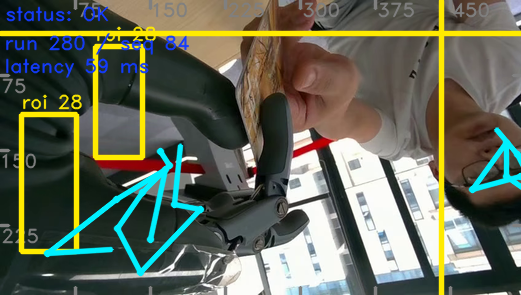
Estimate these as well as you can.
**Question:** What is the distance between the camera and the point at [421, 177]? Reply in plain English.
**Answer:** It's 325 cm away.

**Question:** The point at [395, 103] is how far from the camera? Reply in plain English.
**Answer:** It's 74 cm away.

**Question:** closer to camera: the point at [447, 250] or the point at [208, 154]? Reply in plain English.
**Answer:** The nearer one is the point at [208, 154].

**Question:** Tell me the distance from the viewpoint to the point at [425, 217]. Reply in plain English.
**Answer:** It's 315 cm away.

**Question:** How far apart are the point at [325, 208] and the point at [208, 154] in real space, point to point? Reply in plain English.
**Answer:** About 281 cm apart.

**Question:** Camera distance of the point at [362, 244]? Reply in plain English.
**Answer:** I'd say 335 cm.

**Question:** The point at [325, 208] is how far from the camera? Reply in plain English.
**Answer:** About 372 cm.

